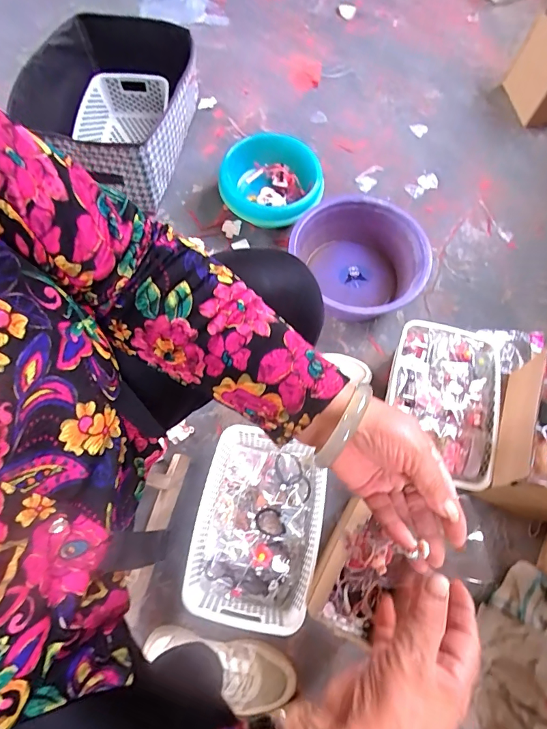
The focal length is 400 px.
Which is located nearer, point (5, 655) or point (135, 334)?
point (5, 655)

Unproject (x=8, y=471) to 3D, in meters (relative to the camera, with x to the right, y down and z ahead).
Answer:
(-0.140, 0.057, 0.212)

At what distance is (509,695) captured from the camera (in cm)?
62.9

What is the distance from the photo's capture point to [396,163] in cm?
113.0

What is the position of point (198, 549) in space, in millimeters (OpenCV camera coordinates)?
(-127, 315, 685)

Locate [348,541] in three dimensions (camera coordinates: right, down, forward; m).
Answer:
(0.063, 0.148, 0.335)

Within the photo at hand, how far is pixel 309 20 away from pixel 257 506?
1.660 m

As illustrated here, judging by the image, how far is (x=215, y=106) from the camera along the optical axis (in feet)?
3.875

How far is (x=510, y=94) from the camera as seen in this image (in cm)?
110.0

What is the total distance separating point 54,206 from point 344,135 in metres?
1.187

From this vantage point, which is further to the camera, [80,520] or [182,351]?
[182,351]

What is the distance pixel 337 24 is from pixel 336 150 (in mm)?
737

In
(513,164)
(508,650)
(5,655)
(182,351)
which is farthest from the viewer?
(513,164)

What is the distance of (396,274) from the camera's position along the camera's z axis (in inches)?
37.30

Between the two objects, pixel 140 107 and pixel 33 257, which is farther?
pixel 140 107

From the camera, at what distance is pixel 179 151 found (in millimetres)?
1017

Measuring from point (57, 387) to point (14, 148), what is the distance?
0.447 ft

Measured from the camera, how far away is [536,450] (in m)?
0.609

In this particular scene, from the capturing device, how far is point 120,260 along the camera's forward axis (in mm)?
299

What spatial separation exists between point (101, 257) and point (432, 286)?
2.677ft

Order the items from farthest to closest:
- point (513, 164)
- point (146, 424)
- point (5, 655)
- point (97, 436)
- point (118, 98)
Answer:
point (118, 98)
point (513, 164)
point (146, 424)
point (97, 436)
point (5, 655)

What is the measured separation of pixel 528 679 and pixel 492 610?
0.314ft

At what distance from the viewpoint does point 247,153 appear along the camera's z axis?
1.030 metres
